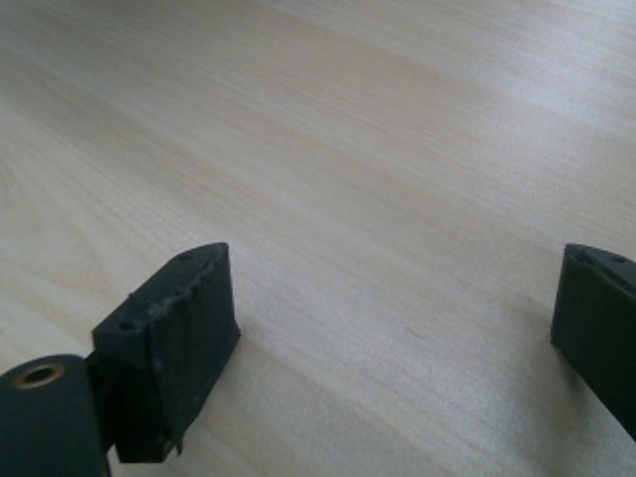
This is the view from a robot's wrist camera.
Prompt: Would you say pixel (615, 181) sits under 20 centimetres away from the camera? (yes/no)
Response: yes

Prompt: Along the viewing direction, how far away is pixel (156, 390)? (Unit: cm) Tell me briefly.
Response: The camera is 6.3 centimetres from pixel (156, 390).

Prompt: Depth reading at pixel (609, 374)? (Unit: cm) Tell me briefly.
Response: Estimated at 6.8 centimetres.

